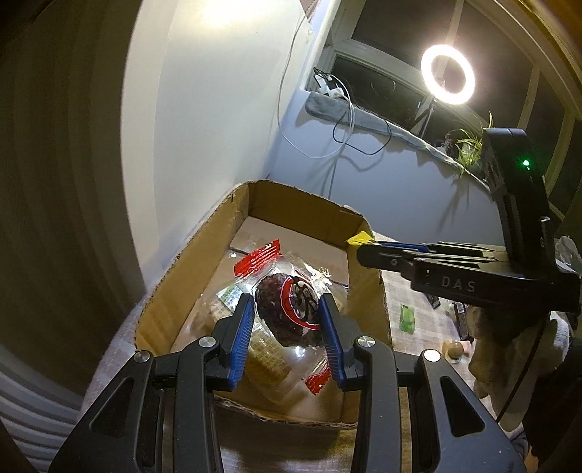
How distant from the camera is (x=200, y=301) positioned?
0.638 feet

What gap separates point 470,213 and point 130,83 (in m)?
1.043

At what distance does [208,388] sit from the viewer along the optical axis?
6.2cm

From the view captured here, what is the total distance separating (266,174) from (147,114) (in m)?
0.615

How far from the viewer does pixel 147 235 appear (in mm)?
169

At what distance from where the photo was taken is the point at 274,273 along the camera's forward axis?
118 mm

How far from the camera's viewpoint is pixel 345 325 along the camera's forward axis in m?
0.089

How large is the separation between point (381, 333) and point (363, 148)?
659 mm

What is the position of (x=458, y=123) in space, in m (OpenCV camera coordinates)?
(1.171, -0.807, 1.031)

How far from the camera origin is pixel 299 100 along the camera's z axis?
610 millimetres

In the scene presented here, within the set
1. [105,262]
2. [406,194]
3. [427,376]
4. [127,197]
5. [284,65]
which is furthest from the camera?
[406,194]

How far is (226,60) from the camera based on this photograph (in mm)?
175

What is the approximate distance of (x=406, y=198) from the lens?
0.729 m

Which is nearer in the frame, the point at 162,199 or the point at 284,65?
the point at 162,199

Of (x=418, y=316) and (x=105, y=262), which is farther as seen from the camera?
(x=418, y=316)

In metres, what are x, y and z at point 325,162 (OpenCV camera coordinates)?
(0.132, -0.270, 0.724)

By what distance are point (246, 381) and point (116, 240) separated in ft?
0.512
